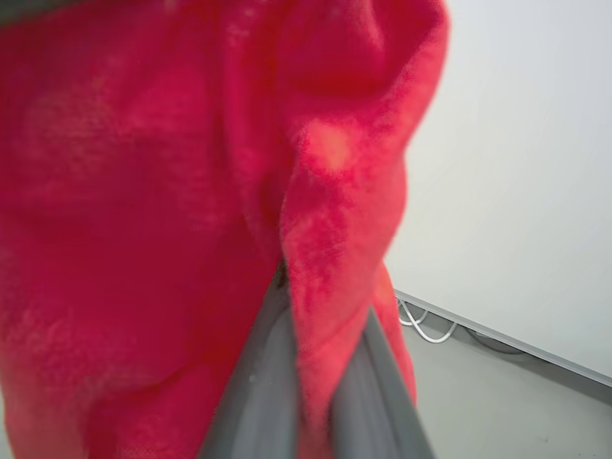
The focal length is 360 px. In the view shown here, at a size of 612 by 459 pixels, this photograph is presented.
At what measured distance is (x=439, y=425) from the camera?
1.958 feet

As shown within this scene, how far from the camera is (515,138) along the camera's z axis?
52.6 centimetres

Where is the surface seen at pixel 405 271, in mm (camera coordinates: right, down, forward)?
(209, 89, 739)

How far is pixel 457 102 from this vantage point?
0.55m

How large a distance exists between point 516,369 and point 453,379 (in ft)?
0.47

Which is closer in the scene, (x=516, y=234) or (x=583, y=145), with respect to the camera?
(x=583, y=145)

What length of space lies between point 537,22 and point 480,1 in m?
0.08

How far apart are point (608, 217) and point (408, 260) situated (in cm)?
33.9

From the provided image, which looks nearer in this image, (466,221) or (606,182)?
(606,182)

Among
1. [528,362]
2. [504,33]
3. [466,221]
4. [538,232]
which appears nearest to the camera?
[504,33]

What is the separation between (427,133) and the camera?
0.59 metres

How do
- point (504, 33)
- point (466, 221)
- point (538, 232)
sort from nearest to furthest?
1. point (504, 33)
2. point (538, 232)
3. point (466, 221)

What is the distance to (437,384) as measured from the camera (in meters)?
0.67

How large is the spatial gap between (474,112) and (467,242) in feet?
0.76

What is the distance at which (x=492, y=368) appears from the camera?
70.1 cm

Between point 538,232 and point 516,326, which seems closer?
point 538,232

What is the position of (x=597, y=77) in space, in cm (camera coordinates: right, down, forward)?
(39.1, -20.4, 44.0)

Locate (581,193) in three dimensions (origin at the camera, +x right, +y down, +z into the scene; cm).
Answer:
(41.4, -5.4, 50.6)

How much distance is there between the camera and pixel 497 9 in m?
0.47

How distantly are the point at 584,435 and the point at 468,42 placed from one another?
68.8cm

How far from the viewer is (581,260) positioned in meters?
0.54

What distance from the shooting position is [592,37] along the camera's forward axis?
42.6 centimetres

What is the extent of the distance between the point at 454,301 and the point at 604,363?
26.7cm
